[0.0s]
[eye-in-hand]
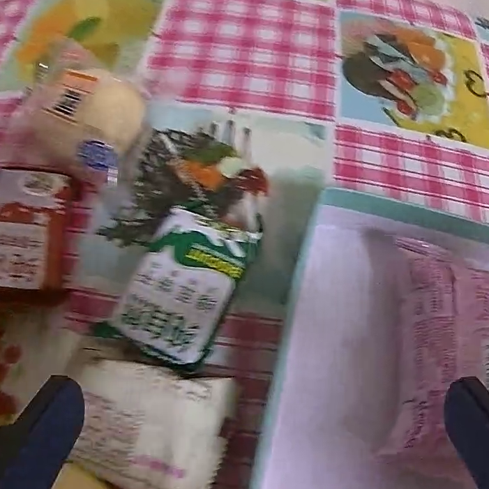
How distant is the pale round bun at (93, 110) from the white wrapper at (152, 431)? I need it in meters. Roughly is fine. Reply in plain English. I get 0.14 m.
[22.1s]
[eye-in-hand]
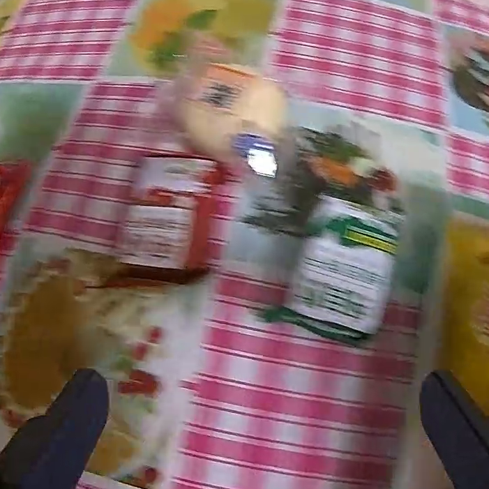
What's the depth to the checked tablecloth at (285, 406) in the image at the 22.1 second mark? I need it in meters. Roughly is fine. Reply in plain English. It's 0.19 m away.
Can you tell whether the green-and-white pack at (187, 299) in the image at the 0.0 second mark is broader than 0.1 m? nope
